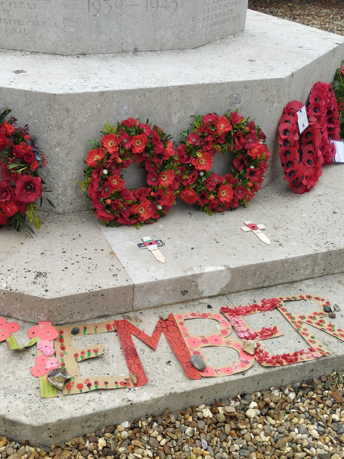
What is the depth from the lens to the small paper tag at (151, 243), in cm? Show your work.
Edges: (141, 240), (164, 243)
Real size parallel to the image plane ≈ 13.2 cm
Size in pixels = sqrt((164 - 141)^2 + (243 - 240)^2) = 23 px
Focal length ≈ 530 px
Distance = focal length * real size / size in pixels = 530 * 13.2 / 23 = 304.2 cm
